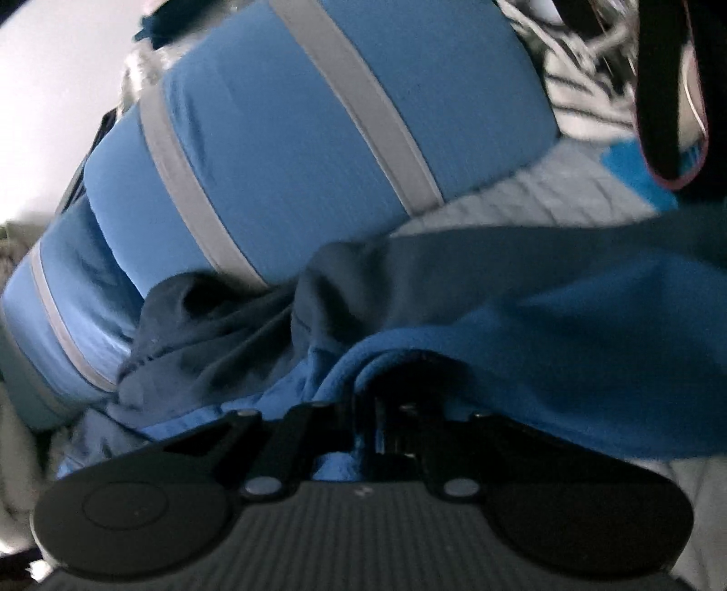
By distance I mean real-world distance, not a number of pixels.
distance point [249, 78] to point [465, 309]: 30.3 centimetres
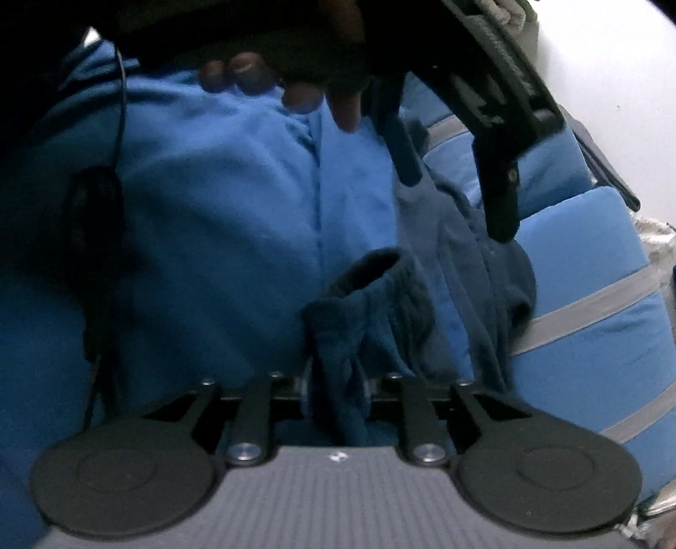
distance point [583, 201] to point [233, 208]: 52.6 centimetres
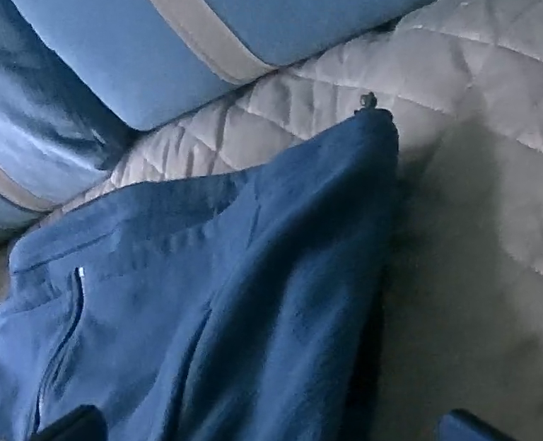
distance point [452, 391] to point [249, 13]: 30.3 centimetres
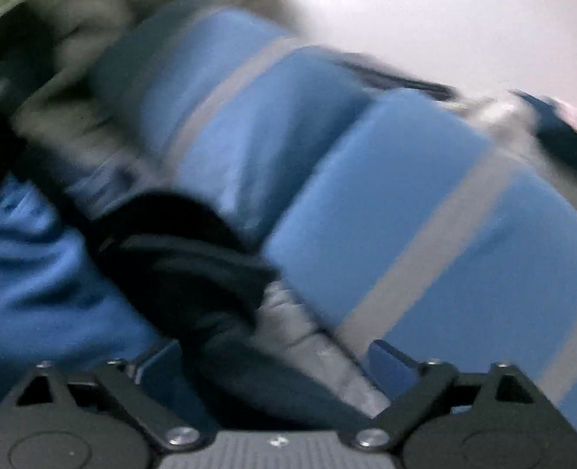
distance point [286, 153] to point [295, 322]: 22.0 centimetres
